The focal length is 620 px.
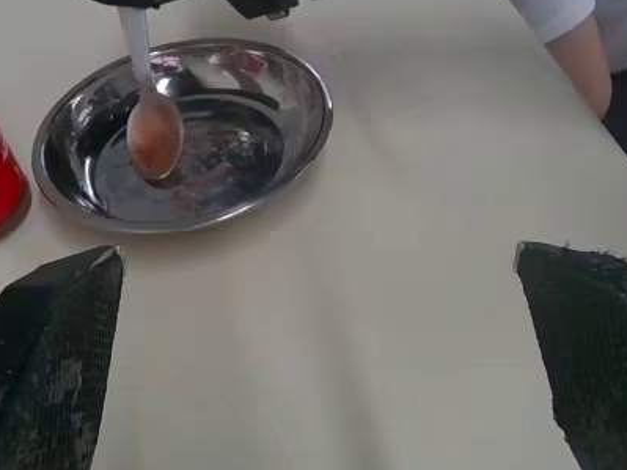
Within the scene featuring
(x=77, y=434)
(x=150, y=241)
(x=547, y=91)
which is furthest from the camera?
(x=547, y=91)

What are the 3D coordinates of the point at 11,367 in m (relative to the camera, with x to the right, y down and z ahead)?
(-0.031, 0.014, 0.062)

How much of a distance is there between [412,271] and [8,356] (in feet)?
0.641

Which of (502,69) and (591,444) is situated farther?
(502,69)

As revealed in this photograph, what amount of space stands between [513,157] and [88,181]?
0.634ft

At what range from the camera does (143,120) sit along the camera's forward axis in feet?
0.916

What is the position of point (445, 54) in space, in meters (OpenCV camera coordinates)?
(0.073, -0.100, 0.346)

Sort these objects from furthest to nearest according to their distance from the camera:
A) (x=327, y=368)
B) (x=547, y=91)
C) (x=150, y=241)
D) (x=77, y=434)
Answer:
(x=547, y=91) → (x=150, y=241) → (x=327, y=368) → (x=77, y=434)

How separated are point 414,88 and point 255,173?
0.104 metres

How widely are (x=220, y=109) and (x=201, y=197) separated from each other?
5.9 centimetres

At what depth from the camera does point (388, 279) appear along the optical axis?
0.244 meters

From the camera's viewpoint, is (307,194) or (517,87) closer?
(307,194)

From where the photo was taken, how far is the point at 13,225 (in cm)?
27.1

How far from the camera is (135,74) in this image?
0.993 feet

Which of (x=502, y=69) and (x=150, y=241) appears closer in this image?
(x=150, y=241)

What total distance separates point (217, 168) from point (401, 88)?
110 mm

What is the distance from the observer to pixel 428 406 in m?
0.208

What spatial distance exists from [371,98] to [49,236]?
17.2cm

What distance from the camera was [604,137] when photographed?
295 mm

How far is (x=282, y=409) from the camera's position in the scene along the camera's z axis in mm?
209

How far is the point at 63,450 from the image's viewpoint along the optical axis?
7.1 cm

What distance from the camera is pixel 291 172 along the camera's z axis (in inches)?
10.42

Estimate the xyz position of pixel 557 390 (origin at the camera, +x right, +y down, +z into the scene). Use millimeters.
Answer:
(34, 22, 92)
